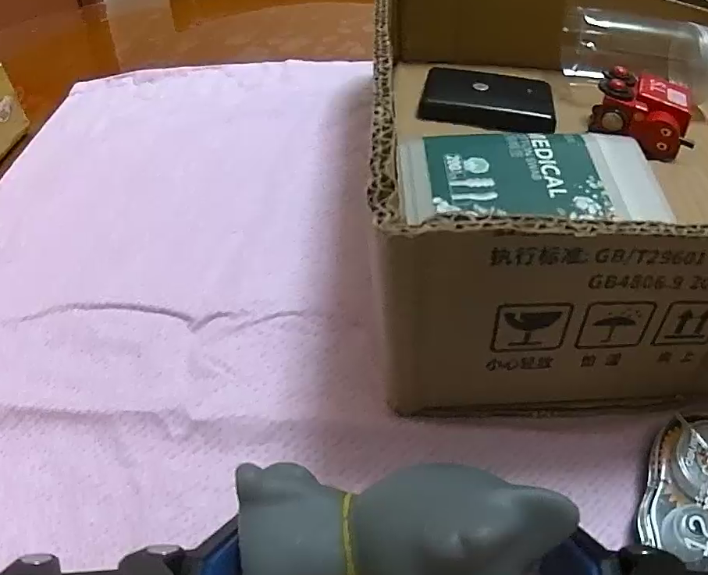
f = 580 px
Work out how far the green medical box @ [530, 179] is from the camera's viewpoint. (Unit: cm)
I'd say 17.1 cm.
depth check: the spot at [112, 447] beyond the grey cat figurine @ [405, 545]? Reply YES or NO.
YES.
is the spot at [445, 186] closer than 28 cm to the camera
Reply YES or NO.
YES.
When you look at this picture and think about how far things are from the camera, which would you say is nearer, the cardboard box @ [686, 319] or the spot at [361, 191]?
The cardboard box @ [686, 319].
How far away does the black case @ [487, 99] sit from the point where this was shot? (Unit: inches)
I'd estimate 10.9 in.
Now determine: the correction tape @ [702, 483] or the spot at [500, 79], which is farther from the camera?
It would be the spot at [500, 79].
